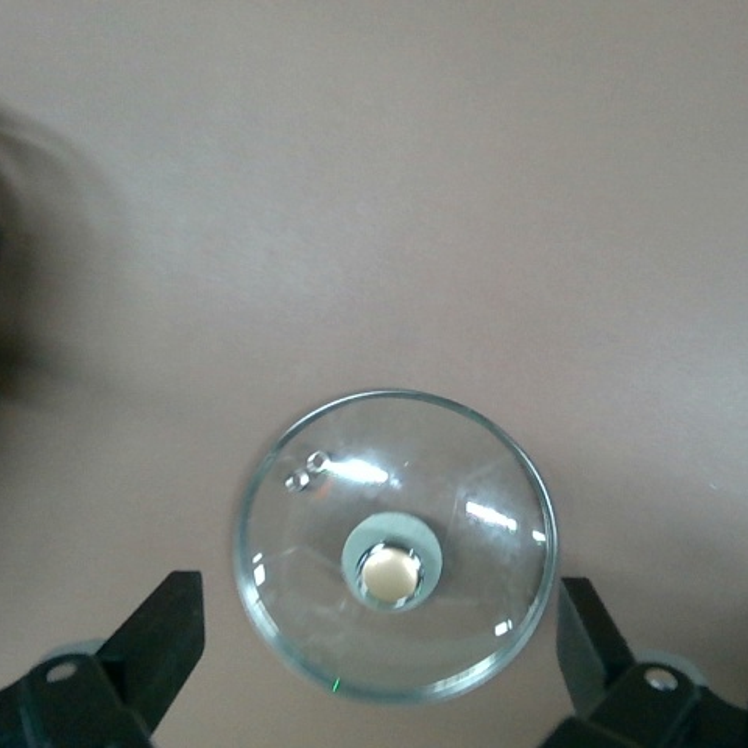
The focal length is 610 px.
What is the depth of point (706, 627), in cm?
46.3
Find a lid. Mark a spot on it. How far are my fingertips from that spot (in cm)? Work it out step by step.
Where the fingertips would meet: pixel (381, 609), depth ≈ 16.4 cm
Lid: pixel (471, 468), depth ≈ 45.3 cm
Ahead = object depth - fingertip depth = 45.3 - 16.4 = 28.9 cm
Right of the fingertips ≈ 4.9 cm
Down from the fingertips ≈ 0.3 cm
Total distance = sqrt(ahead^2 + right^2 + down^2) = sqrt(28.9^2 + 4.9^2 + 0.3^2) = 29.3 cm
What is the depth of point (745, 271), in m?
0.451
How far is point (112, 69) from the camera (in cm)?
43.9
